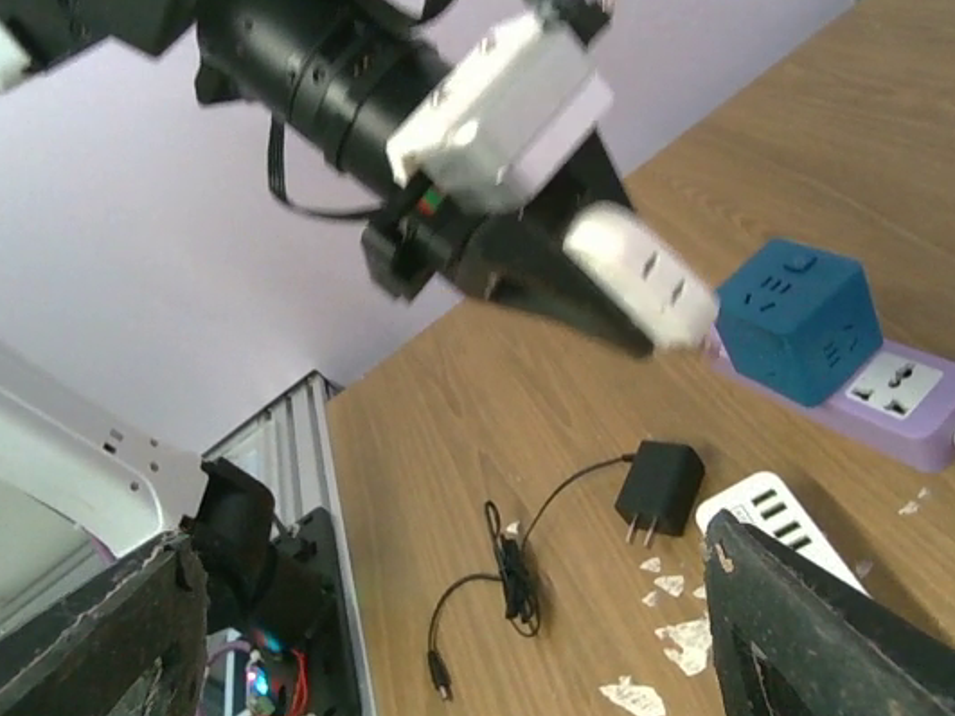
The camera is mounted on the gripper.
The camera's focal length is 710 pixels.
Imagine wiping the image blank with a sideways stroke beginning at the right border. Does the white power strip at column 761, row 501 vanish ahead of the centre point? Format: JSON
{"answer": "yes"}
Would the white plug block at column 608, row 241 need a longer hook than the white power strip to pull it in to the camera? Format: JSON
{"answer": "no"}
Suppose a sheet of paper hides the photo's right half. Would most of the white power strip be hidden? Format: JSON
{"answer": "yes"}
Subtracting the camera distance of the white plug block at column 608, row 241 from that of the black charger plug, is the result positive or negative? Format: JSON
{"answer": "positive"}
